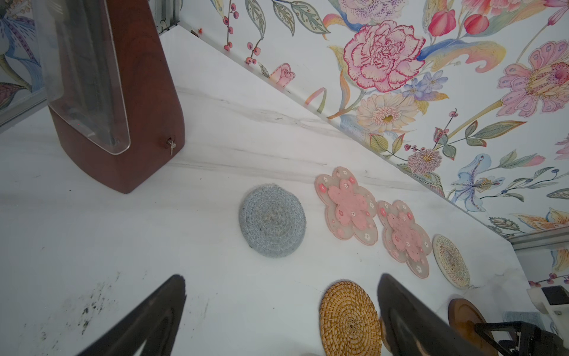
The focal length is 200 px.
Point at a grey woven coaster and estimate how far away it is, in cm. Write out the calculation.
Location: (273, 220)
Edges: (241, 203), (303, 239)
Apparent size = √((303 - 241)² + (239 - 203)²) = 72 px
Actual size ≈ 10.8 cm
Depth = focal length × actual size / apparent size = 200 × 10.8 / 72 = 30.0 cm
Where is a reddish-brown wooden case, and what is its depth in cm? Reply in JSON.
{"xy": [147, 123], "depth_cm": 20.5}
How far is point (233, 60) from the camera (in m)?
0.473
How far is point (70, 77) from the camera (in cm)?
16.2
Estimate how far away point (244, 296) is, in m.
0.243
